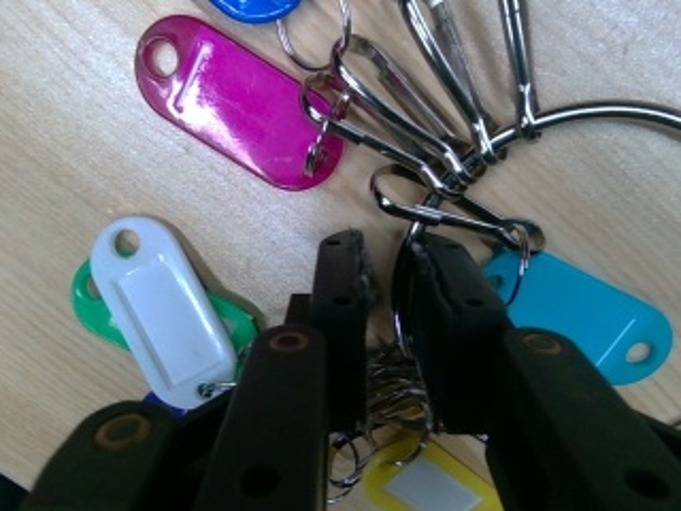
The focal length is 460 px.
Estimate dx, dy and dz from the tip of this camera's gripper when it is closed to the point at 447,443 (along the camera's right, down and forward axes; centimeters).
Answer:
(1.7, 4.3, 0.8)

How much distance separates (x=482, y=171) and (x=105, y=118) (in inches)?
3.34

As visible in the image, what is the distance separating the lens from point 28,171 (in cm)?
11.2

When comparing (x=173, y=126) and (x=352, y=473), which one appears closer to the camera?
(x=173, y=126)

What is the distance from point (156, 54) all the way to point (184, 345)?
68 mm

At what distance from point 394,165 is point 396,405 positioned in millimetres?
53

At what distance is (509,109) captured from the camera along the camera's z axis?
95 millimetres

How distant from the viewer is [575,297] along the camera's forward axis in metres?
0.102

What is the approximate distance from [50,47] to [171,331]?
69 millimetres

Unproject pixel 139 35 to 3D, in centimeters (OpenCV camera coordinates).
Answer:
(-4.3, -4.7, 9.9)

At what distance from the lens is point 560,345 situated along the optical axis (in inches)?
2.63

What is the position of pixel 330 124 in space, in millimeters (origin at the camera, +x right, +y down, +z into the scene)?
(-2, -28, 99)

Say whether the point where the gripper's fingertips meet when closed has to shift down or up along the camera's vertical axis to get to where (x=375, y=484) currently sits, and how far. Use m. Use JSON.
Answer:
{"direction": "down", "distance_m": 0.056}

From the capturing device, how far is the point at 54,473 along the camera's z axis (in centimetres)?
5.0

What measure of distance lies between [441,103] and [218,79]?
1.86 inches

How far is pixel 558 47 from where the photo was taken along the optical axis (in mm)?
91

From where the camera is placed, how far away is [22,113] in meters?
0.108

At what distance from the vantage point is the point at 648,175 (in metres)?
0.096

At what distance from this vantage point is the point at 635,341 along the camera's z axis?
103 mm

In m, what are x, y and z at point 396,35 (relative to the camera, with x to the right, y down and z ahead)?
(0.011, -0.045, 0.093)

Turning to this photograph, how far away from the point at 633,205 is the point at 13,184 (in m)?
0.144

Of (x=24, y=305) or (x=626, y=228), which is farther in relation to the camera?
(x=24, y=305)

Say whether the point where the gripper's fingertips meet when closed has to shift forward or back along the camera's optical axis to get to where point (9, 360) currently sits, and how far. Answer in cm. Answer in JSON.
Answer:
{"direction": "forward", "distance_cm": 1.8}

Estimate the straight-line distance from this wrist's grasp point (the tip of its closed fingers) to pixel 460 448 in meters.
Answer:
0.049

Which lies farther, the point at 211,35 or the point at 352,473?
the point at 352,473
